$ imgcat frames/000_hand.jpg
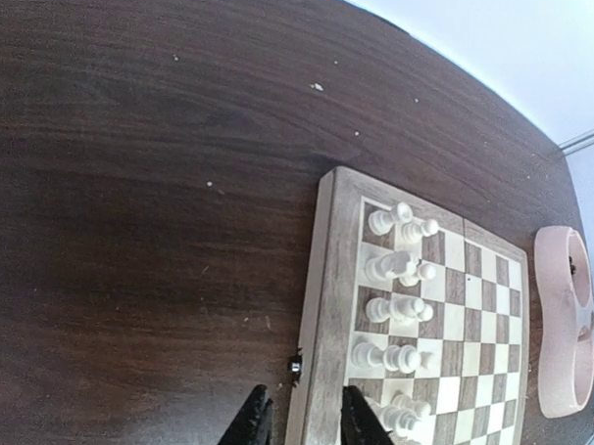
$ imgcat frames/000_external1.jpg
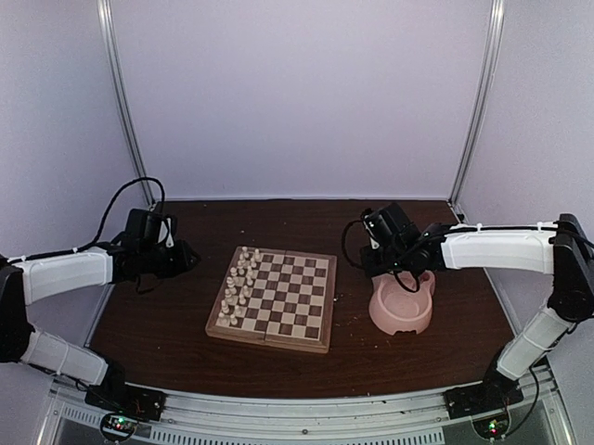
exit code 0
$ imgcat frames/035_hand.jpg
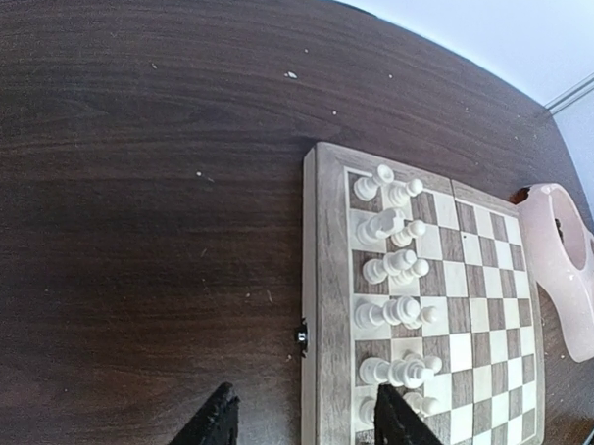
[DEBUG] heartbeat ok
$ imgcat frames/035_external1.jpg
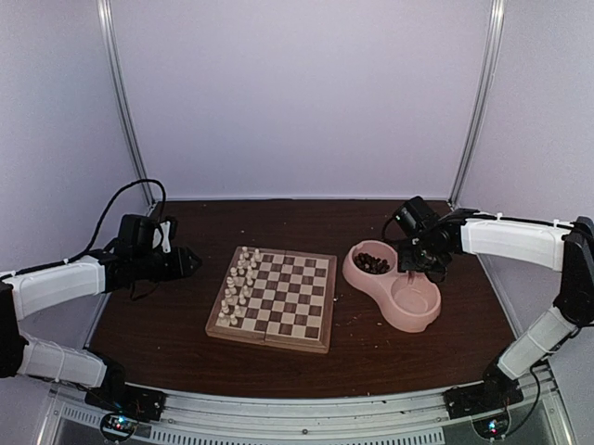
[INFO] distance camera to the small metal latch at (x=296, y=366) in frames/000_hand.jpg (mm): 197
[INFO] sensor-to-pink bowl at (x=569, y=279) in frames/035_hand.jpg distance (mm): 324
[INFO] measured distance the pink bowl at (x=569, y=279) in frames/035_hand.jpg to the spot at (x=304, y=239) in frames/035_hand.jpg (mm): 364
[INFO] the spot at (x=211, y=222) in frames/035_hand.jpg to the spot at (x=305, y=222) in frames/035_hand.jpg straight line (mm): 66
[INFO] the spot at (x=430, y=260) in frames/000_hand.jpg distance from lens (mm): 249
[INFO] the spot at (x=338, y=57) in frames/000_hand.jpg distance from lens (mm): 310
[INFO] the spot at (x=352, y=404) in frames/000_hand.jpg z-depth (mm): 79
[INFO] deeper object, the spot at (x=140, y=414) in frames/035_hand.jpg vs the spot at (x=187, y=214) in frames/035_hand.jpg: spot at (x=187, y=214) in frames/035_hand.jpg
